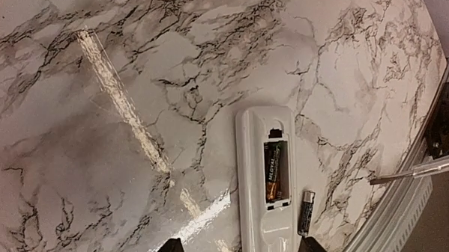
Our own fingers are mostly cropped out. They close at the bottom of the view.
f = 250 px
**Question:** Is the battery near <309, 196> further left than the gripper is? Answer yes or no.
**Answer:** no

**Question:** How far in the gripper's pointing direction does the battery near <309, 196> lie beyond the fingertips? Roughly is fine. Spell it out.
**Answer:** ten centimetres

